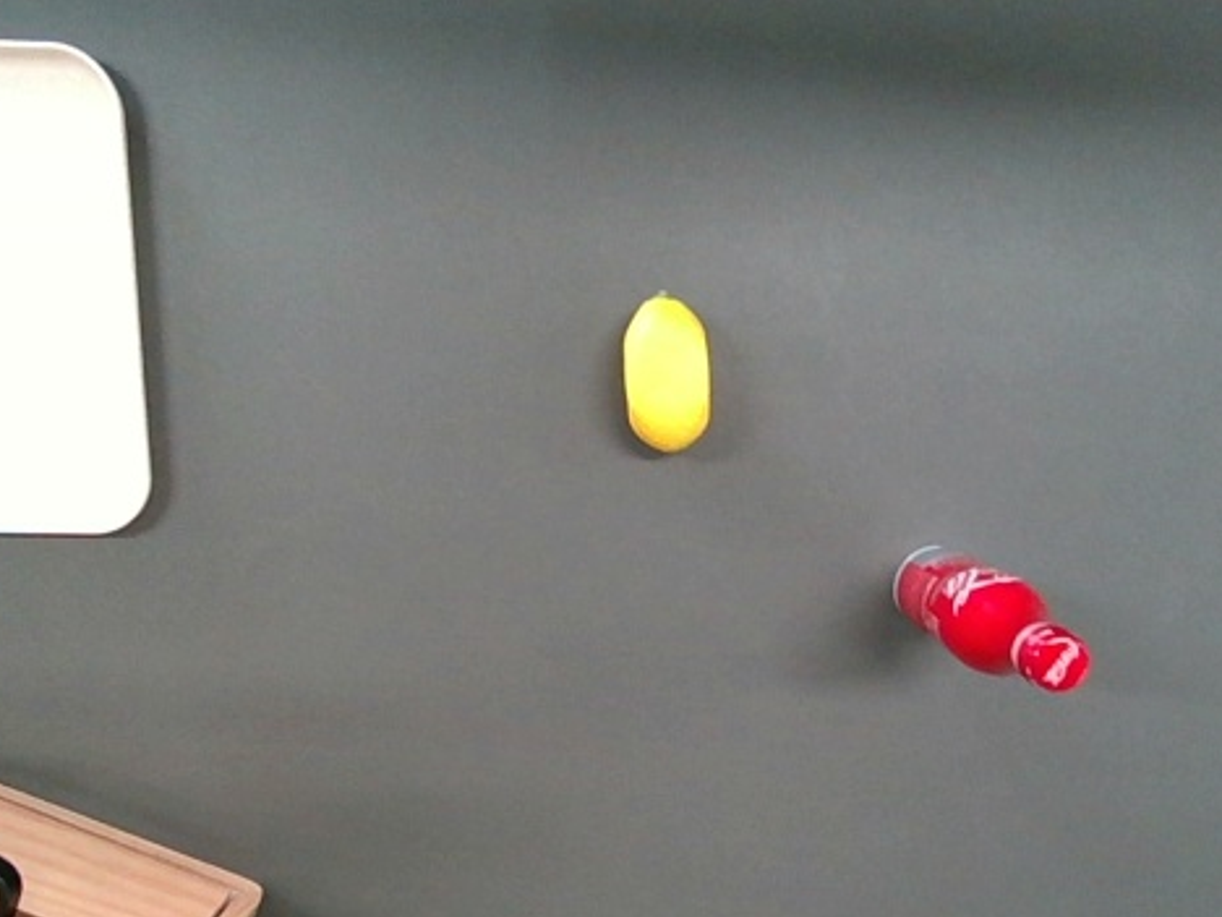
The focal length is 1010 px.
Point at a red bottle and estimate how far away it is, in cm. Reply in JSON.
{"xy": [985, 615], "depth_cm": 48.1}
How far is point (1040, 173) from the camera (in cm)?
56.5
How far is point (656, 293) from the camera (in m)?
0.570
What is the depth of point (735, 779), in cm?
63.0
